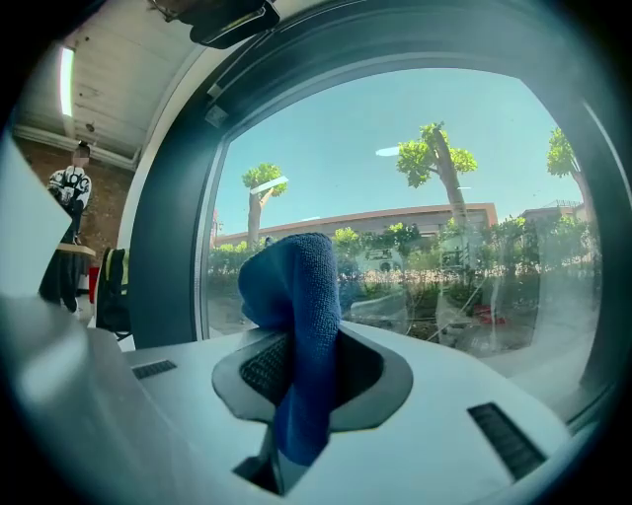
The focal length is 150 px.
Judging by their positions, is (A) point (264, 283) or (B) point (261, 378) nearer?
(B) point (261, 378)

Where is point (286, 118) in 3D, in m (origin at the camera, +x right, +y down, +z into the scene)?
(-0.058, -0.253, 0.229)

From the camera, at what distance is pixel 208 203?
26.0 centimetres

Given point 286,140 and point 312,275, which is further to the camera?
point 286,140

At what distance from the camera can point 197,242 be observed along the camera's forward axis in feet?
0.787

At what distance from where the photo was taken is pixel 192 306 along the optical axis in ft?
0.726

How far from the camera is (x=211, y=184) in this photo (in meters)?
0.265

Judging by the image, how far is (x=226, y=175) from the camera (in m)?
0.277

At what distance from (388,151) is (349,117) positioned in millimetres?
91

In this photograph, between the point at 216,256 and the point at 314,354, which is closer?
the point at 314,354

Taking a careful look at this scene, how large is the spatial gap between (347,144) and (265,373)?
26.0 cm

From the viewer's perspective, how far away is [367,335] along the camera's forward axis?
0.076 m

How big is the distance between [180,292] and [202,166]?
0.256 meters

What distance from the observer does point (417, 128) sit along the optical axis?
149 mm

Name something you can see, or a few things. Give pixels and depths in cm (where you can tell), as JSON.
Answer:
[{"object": "low building", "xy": [386, 217]}, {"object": "glass", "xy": [426, 167]}, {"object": "blue cloth", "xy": [299, 335], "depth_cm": 8.2}]

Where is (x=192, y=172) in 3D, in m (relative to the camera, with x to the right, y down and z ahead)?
(-0.249, -0.156, 0.225)

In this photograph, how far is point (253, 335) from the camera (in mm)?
75

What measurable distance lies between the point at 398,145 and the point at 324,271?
0.647 ft
